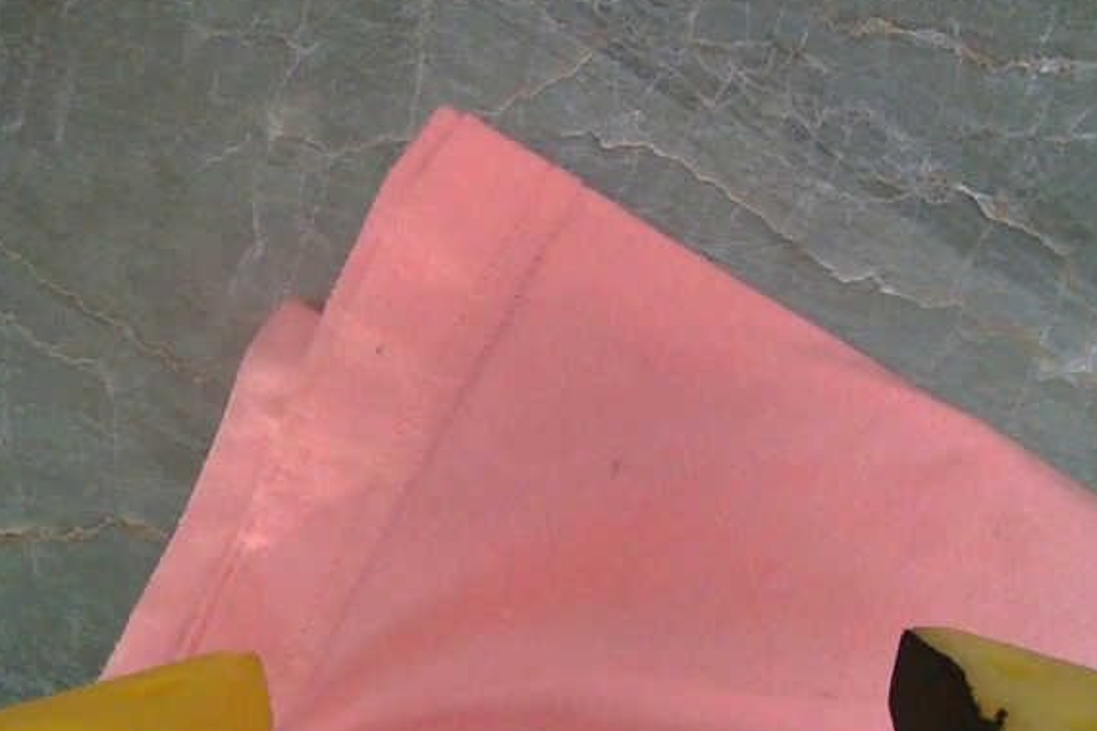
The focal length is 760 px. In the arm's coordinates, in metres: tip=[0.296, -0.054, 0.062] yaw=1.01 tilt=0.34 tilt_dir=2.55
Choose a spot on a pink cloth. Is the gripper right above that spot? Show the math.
Pink cloth: at (573, 541)
Spot straight below the gripper: (577, 549)
Gap right in the picture ≈ -0.001 m
Gap up in the picture ≈ 0.002 m
Picture right, in the arm's axes = (cos(yaw), sin(yaw)) = (cos(1.01), sin(1.01)) = (0.532, 0.847)
Picture up, in the arm's axes = (-sin(yaw), cos(yaw)) = (-0.847, 0.532)
Move = gap right × picture right + gap up × picture up = -0.001 × (0.532, 0.847) + 0.002 × (-0.847, 0.532) = (-0.002, 0.000) m
New position = tip + move = (0.296, -0.054) + (-0.002, 0.000) = (0.294, -0.054) m
Length of the move = √((-0.002)² + 0.000²) = 0.002 m
Lined up (within 0.02 m)? 0.002 < 0.02, so yes
